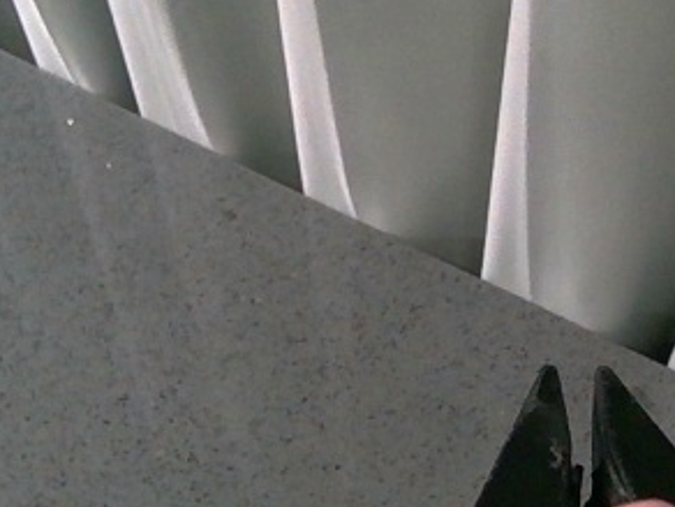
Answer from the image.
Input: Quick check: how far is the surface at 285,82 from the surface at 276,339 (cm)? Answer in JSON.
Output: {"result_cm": 16.3}
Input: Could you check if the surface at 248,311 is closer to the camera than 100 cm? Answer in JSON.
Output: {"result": true}
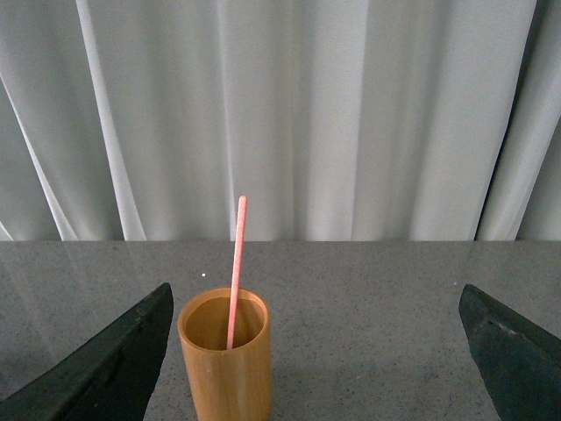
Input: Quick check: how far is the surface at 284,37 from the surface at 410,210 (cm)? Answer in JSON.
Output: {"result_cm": 36.3}
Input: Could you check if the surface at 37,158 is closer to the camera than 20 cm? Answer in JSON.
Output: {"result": false}
